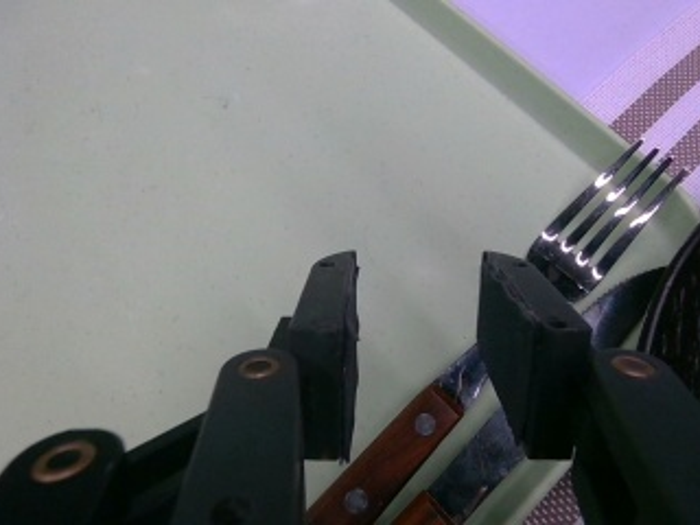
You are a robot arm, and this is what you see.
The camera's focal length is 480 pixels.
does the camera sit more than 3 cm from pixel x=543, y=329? yes
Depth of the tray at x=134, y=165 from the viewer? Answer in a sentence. The camera depth at the tray at x=134, y=165 is 17.6 cm.
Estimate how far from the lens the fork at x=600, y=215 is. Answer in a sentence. The fork at x=600, y=215 lies at roughly 15.5 cm from the camera.
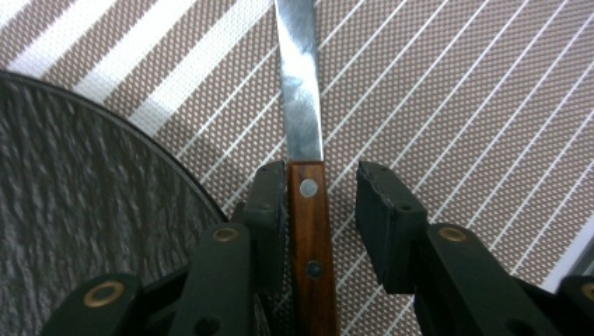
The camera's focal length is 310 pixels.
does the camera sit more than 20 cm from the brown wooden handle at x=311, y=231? no
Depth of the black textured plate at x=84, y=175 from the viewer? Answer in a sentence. The camera depth at the black textured plate at x=84, y=175 is 9.3 cm.
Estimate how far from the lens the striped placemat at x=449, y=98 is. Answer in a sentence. The striped placemat at x=449, y=98 lies at roughly 12.0 cm from the camera.
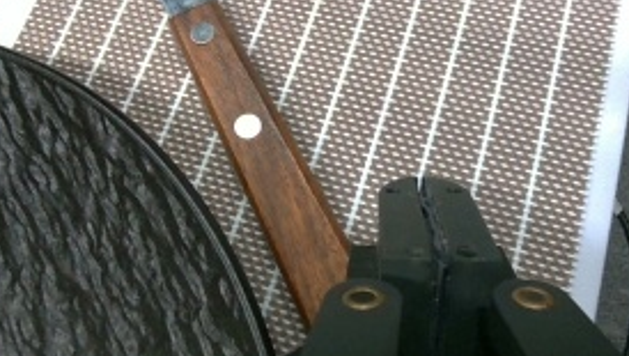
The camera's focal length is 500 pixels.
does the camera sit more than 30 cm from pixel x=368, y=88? no
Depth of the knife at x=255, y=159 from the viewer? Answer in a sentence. The camera depth at the knife at x=255, y=159 is 11.3 cm.
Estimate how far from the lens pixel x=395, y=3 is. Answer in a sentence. Pixel x=395, y=3 lies at roughly 12.9 cm from the camera.
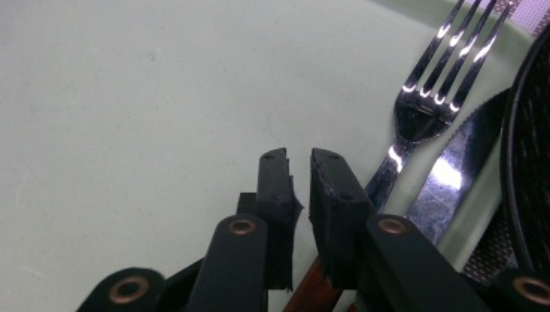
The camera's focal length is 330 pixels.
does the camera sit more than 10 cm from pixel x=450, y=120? yes
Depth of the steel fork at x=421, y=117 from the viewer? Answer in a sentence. The camera depth at the steel fork at x=421, y=117 is 13.4 cm.
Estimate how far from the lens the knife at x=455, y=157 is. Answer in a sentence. The knife at x=455, y=157 lies at roughly 12.4 cm from the camera.
